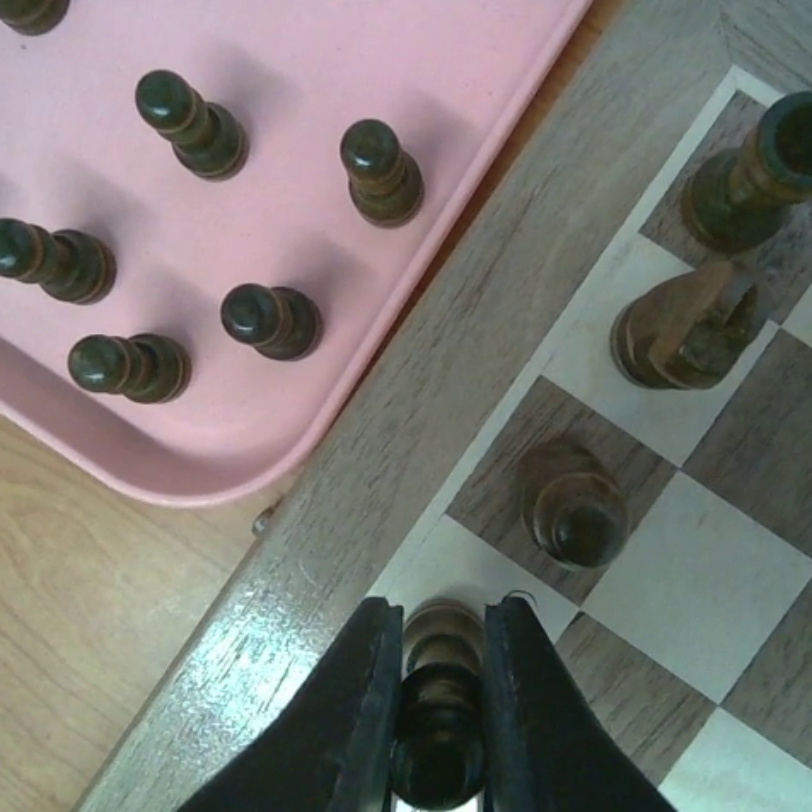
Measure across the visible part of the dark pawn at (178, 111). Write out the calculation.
Actual span ≈ 2.7 cm
Edge pixels: (144, 77), (238, 171)
Span in the image = √((238 - 144)² + (171 - 77)²) = 133 px
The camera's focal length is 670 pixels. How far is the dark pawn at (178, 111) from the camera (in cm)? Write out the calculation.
Depth = focal length · actual span / span in the image = 670 · 2.7 / 133 = 13.6 cm
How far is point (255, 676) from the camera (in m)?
0.125
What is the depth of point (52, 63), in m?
0.150
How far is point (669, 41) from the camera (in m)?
0.118
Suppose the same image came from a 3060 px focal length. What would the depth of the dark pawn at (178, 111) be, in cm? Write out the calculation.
Depth = focal length · actual span / span in the image = 3060 · 2.7 / 133 = 62.1 cm
